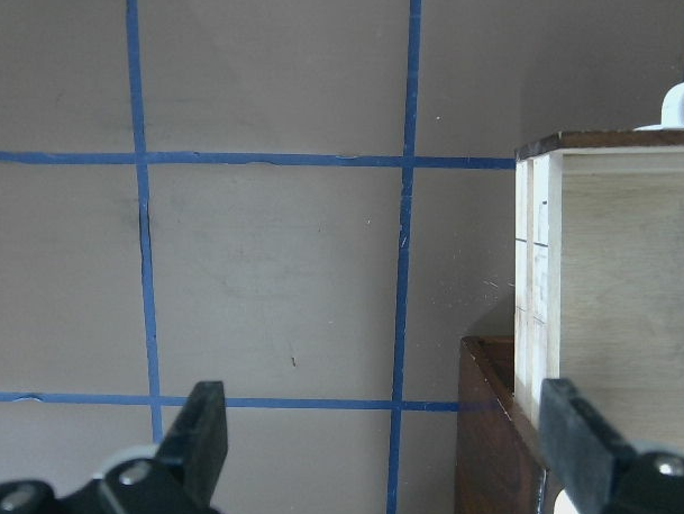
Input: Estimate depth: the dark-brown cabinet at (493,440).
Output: 39.2 cm.
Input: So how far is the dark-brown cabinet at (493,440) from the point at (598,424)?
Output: 30.1 cm.
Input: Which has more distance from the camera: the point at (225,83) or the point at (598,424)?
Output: The point at (225,83).
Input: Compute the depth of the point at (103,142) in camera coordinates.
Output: 46.8 cm.
